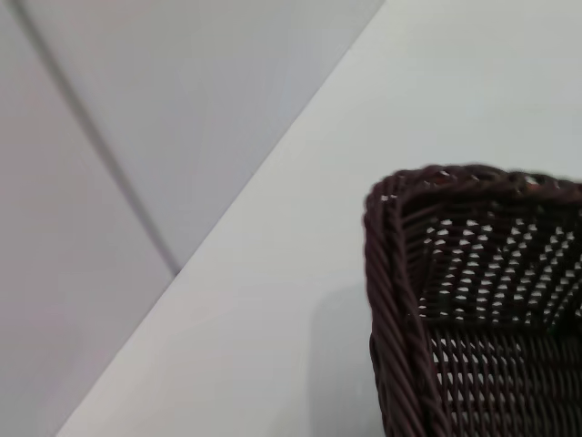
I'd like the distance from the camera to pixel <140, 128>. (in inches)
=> About 13.8 inches
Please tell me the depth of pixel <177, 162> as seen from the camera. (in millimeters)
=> About 394 millimeters
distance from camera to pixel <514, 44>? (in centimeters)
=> About 54.2 centimeters
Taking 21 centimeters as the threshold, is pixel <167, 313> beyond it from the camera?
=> Yes
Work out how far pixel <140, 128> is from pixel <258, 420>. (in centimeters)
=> About 20.3 centimeters
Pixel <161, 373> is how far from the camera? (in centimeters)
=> About 39.7 centimeters
